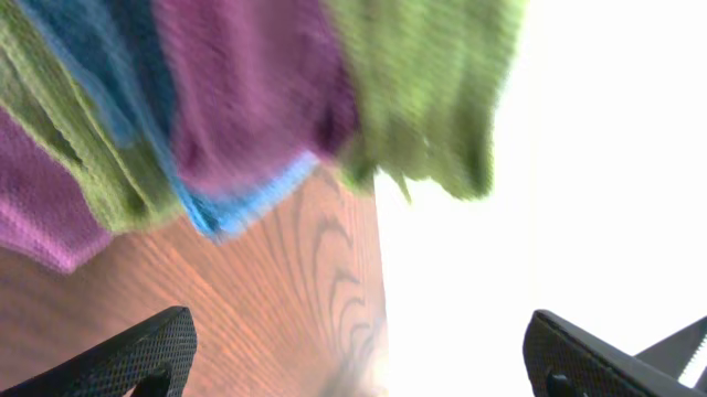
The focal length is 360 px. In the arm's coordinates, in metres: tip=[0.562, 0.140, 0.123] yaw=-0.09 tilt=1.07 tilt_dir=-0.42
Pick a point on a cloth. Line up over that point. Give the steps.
Cloth: at (50, 229)
Spot straight below the gripper: (68, 167)
Error right in the image ≈ -0.022 m
Error up in the image ≈ 0.000 m
Image right, in the arm's axes = (cos(yaw), sin(yaw)) = (cos(-0.09), sin(-0.09)) = (0.996, -0.090)
Image up, in the arm's axes = (-sin(yaw), cos(yaw)) = (0.090, 0.996)
Move = error right × image right + error up × image up = -0.022 × (0.996, -0.090) + 0.000 × (0.090, 0.996) = (-0.022, 0.002) m
New position = tip + move = (0.562, 0.140) + (-0.022, 0.002) = (0.540, 0.142) m
Distance to move = √((-0.022)² + 0.002²) = 0.022 m
Already lined up (within 0.02 m)? 0.022 ≥ 0.02, so no
